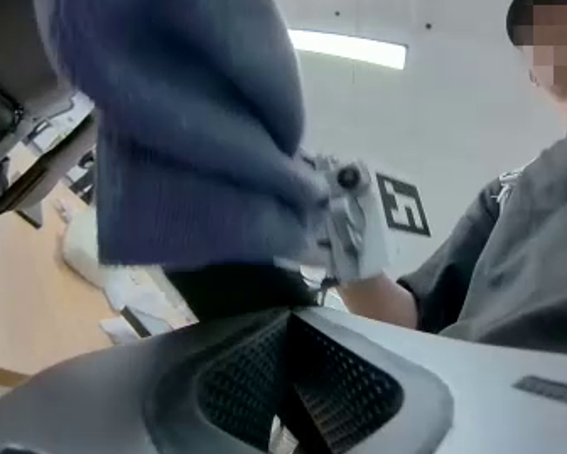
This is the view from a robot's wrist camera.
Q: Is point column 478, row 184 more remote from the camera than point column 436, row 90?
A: yes
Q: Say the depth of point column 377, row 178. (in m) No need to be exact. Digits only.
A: 0.2
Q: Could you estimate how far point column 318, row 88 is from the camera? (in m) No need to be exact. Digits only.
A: 3.4
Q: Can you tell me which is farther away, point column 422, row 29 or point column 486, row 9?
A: point column 422, row 29
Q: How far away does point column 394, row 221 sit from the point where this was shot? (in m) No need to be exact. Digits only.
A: 0.2
